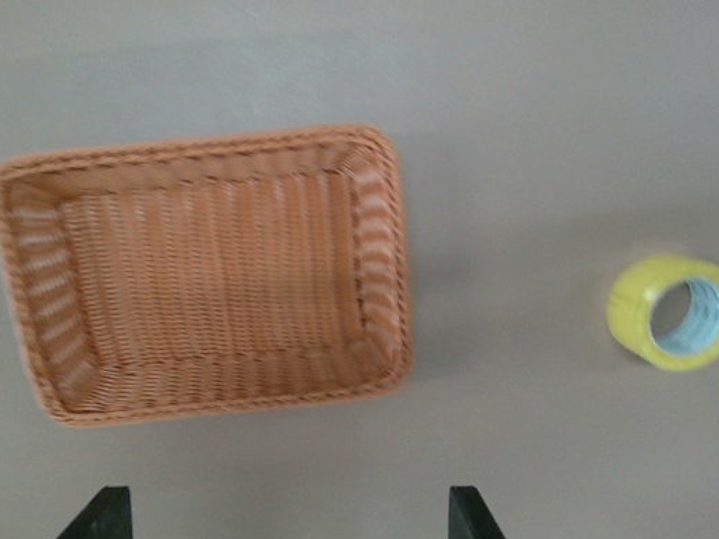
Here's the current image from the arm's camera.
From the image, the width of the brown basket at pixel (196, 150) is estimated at 24.0cm.
